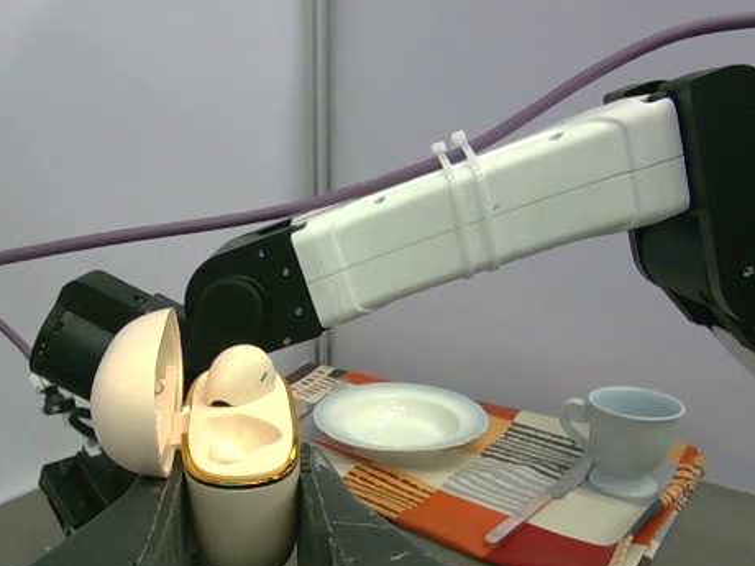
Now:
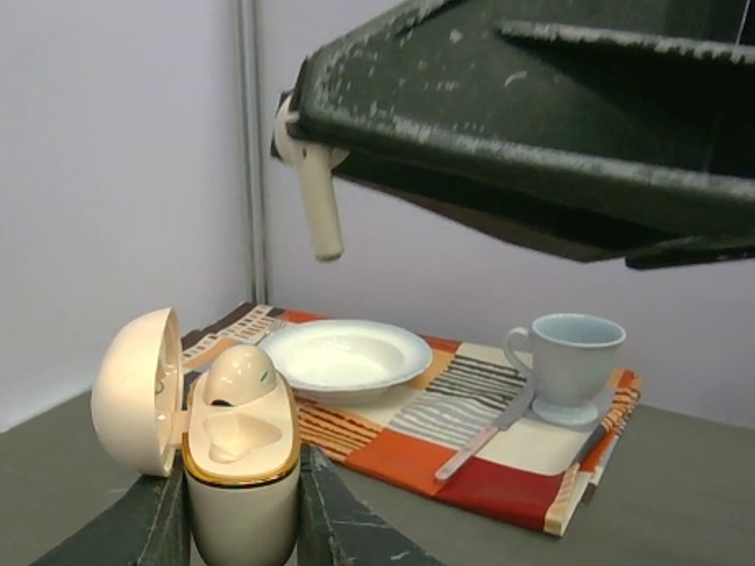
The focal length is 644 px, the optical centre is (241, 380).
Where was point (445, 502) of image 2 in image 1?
[494, 565]
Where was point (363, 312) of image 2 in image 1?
[423, 377]
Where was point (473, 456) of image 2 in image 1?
[525, 522]
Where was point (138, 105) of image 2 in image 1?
[217, 179]
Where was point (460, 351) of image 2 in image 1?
[517, 419]
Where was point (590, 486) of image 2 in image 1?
[644, 559]
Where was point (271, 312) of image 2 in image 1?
[333, 373]
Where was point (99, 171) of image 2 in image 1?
[178, 237]
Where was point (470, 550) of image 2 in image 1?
out of view
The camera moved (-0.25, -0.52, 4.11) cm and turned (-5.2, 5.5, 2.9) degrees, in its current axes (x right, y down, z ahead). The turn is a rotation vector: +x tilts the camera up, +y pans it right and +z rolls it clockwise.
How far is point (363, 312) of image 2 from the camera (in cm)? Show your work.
Same point in image 1: (423, 377)
Lens distortion: small
Without the rotation = (423, 377) rotated by (5.2, -5.5, -2.9) degrees = (357, 312)
Disparity in x = 357 − 363 = -6 px, too small to triangulate
Depth ≈ 95.1 cm
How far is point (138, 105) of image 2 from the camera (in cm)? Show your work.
Same point in image 1: (217, 179)
Lens distortion: small
Without the rotation = (217, 179) rotated by (5.2, -5.5, -2.9) degrees = (141, 114)
Disparity in y = 114 − 105 = 9 px, too small to triangulate
Depth ≈ 80.2 cm
